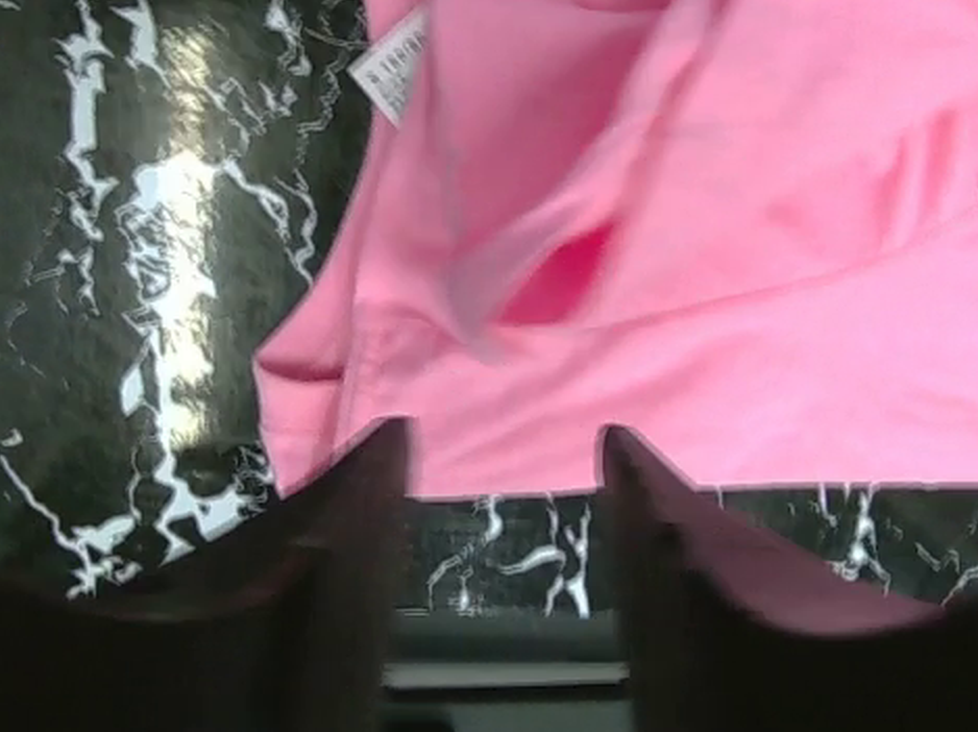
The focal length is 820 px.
Query: Would the pink cloth near (778, 169) have to move rightward in the picture to reach its centre?
Result: No.
Query: To approach the pink cloth near (778, 169), should a gripper at the image's centre head right or left in the picture?
Result: Right.
